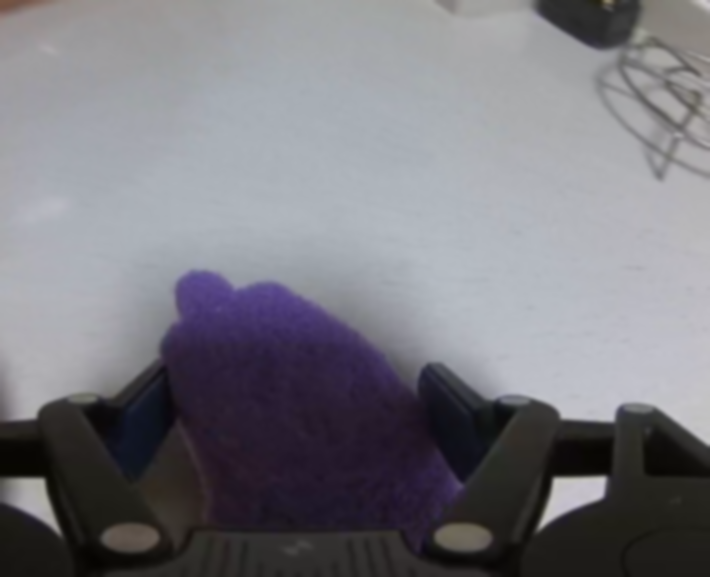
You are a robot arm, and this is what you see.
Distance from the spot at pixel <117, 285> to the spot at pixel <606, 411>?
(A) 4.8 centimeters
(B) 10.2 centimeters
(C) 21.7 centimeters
(C) 21.7 centimeters
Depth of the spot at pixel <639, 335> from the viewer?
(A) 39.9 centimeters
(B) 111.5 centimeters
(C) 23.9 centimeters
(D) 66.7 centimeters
(C) 23.9 centimeters
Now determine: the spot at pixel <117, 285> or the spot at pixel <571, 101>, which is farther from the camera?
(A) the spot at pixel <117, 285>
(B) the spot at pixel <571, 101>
(B) the spot at pixel <571, 101>
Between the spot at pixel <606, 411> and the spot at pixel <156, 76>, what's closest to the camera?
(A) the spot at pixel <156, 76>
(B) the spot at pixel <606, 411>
(B) the spot at pixel <606, 411>
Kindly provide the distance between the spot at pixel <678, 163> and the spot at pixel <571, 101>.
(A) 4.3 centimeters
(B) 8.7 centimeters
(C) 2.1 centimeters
(B) 8.7 centimeters
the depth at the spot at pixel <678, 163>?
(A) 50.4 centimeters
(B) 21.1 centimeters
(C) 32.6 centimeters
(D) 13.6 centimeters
(C) 32.6 centimeters
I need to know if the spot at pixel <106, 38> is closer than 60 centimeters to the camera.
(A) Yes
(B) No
(A) Yes
